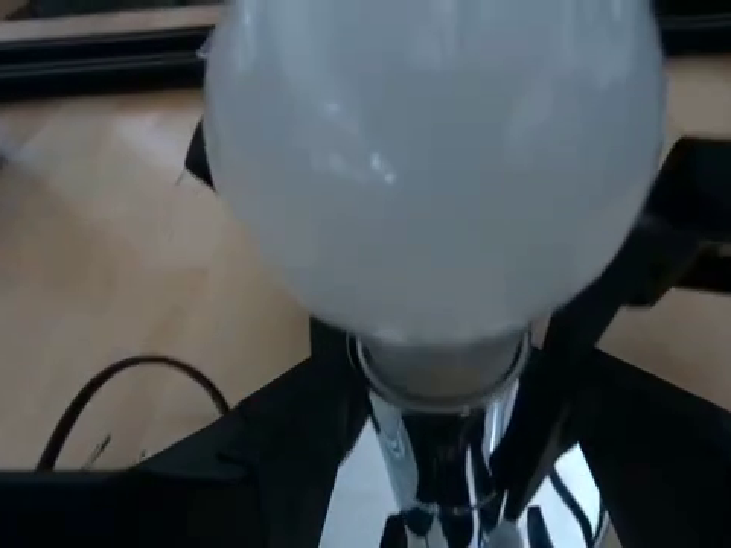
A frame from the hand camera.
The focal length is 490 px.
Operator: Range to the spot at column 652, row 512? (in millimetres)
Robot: 70 millimetres
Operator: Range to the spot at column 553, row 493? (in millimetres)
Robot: 146 millimetres
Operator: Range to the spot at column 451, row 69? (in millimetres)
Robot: 51 millimetres
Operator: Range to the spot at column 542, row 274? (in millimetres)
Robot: 59 millimetres
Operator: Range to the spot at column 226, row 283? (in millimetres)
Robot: 233 millimetres
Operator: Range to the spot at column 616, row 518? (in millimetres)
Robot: 80 millimetres
